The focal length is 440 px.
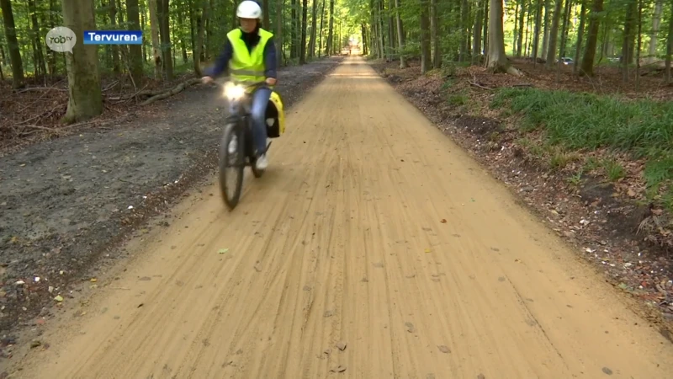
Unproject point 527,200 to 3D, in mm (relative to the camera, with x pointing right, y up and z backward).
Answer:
(2382, -131, -5469)

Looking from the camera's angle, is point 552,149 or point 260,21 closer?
point 260,21

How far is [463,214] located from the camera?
195 inches

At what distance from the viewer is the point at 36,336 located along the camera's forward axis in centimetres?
287

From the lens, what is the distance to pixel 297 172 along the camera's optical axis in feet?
21.1

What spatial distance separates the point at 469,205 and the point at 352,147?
10.1 ft

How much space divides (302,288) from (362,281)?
0.49 m

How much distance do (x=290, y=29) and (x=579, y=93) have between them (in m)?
31.3

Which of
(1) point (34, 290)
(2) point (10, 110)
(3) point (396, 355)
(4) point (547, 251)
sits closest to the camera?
(3) point (396, 355)

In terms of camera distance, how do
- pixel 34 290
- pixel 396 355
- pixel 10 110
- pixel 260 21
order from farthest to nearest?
pixel 10 110, pixel 260 21, pixel 34 290, pixel 396 355

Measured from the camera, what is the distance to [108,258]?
3.90 meters

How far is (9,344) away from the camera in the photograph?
9.09ft

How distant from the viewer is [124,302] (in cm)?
326

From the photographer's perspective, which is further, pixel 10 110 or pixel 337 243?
pixel 10 110

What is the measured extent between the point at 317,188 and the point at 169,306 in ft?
9.35

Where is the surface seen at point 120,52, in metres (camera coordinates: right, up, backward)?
(-6.30, 3.99, -12.78)

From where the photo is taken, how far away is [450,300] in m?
3.29

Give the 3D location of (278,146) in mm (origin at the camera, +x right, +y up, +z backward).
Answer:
(-1060, 785, -7930)

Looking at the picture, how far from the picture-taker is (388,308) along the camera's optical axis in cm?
319

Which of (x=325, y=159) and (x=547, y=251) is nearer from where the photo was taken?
(x=547, y=251)

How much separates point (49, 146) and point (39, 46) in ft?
44.5

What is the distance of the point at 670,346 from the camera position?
9.25ft

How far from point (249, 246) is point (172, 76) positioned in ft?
50.6
